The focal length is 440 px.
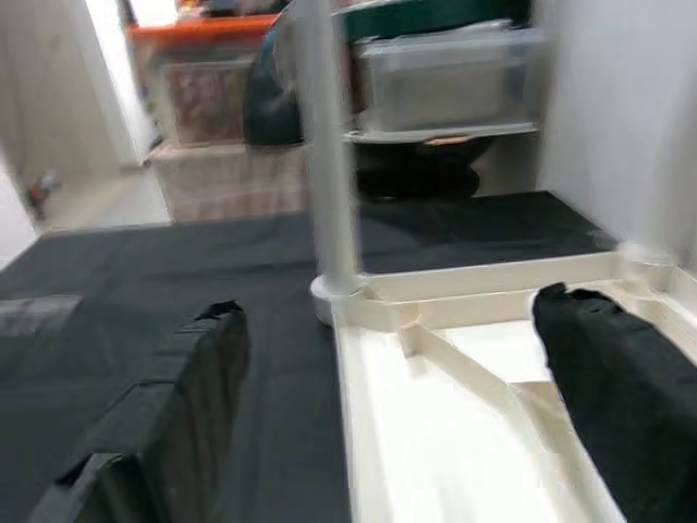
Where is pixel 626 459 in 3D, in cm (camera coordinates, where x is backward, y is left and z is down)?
(-7.1, -4.5, 3.3)

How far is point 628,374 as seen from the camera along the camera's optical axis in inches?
2.76

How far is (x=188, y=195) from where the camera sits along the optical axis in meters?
1.14

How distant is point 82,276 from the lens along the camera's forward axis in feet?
1.90

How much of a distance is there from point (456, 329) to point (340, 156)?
193 millimetres

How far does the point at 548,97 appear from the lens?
0.70 metres

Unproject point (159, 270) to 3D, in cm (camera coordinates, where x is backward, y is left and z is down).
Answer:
(-57.8, 24.6, 1.9)

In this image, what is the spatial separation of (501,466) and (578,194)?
499 millimetres

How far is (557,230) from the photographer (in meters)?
0.59

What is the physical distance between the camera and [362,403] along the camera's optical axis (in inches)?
12.72

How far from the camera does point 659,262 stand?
0.45 meters

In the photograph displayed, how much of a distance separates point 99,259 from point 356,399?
1.547ft

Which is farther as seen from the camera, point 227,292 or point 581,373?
point 227,292

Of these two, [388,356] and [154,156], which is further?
[154,156]

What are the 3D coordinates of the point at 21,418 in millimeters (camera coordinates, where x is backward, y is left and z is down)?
(-372, 274, 137)

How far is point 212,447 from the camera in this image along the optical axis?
0.243ft

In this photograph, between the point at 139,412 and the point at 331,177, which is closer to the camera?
the point at 139,412

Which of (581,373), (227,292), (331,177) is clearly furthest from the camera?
(227,292)

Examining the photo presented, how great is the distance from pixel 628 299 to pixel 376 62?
1.617ft

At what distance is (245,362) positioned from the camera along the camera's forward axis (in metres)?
0.10

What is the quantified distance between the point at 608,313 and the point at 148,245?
65.8cm

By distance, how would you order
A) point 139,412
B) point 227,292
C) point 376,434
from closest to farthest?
point 139,412 < point 376,434 < point 227,292
